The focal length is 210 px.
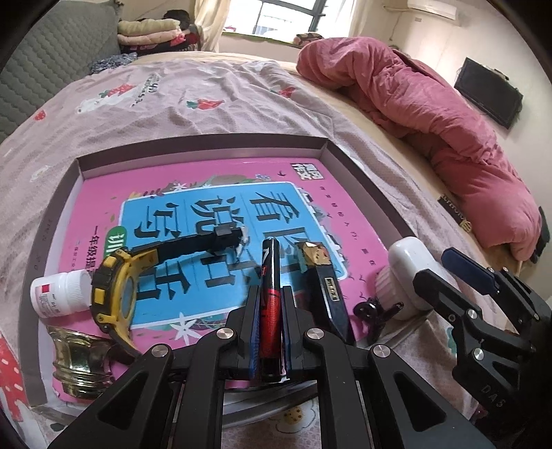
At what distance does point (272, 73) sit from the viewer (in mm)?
521

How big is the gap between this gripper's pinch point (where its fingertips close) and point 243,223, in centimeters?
6.3

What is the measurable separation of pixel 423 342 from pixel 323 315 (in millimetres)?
120

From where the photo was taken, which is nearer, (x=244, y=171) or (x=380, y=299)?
(x=380, y=299)

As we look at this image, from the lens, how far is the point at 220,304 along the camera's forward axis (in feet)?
0.408

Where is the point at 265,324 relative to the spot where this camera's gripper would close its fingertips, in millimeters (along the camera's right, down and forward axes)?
(-4, 10, -28)

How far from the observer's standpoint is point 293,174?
22.9cm

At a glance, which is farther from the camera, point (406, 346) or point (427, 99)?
point (427, 99)

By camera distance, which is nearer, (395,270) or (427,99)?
(395,270)

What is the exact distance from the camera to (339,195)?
0.222m

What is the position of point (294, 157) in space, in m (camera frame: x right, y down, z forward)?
(0.028, -0.099, 0.253)

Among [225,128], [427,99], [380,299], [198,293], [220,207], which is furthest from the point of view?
[427,99]

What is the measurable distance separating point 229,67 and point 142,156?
606mm

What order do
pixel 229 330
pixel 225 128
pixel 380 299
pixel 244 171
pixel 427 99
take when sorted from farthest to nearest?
pixel 427 99
pixel 225 128
pixel 244 171
pixel 380 299
pixel 229 330

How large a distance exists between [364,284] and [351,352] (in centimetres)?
9.4

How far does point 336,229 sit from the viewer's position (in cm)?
18.8

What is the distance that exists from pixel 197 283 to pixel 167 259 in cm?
2.4

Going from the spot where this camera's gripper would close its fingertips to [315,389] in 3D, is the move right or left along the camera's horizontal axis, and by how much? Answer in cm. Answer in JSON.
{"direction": "right", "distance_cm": 2.0}

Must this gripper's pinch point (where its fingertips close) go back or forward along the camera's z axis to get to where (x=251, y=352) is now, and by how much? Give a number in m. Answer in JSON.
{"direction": "back", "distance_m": 0.057}

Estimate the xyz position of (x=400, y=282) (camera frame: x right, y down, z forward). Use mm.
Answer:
(93, 33, 134)

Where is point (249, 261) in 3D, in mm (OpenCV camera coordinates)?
(-16, 17, 148)

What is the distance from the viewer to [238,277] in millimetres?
138

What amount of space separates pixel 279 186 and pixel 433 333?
0.212 meters

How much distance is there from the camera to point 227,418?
0.215 ft

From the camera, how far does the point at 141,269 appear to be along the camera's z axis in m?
0.109

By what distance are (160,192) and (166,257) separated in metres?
0.084

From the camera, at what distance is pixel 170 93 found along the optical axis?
0.329 m
